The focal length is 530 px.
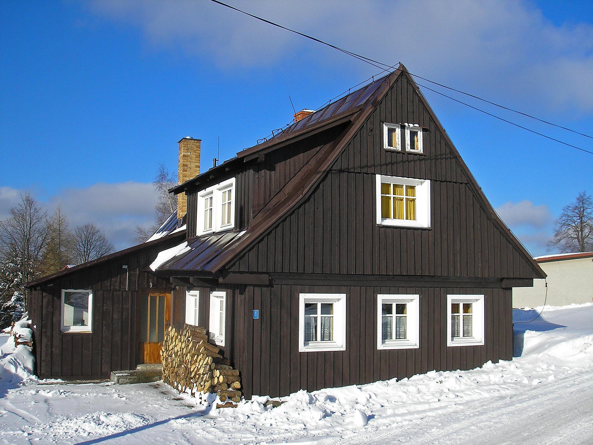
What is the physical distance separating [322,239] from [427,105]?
16.3 ft

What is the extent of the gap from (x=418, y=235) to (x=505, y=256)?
9.80ft

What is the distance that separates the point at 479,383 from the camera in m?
12.3

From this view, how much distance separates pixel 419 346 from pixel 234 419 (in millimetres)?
5369

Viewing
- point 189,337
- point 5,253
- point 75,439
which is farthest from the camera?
point 5,253

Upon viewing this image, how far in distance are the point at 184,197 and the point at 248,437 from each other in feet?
41.5

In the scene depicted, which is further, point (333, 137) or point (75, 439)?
point (333, 137)

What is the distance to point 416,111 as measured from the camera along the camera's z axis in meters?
13.9

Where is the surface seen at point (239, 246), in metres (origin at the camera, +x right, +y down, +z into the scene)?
(-1.17, 0.49, 10.82)

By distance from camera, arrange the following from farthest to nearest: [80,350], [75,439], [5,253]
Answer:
[5,253], [80,350], [75,439]

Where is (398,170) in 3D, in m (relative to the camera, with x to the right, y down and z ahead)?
(2.58, -1.30, 13.39)

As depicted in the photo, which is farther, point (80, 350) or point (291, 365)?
point (80, 350)

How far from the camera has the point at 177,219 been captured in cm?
2052

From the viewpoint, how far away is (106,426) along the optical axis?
9.28 meters

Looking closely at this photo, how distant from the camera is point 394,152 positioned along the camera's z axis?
13367 mm

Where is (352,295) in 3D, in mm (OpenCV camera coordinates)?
(1297, 1688, 12367)

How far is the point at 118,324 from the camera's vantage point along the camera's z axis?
15.5 metres

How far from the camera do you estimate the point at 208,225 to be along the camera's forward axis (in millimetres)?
15375

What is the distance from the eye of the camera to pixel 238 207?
13.0m

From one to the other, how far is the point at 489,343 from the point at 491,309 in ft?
2.96

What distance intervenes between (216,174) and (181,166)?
21.3ft

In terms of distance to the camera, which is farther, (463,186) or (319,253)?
(463,186)

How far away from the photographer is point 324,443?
27.0 ft
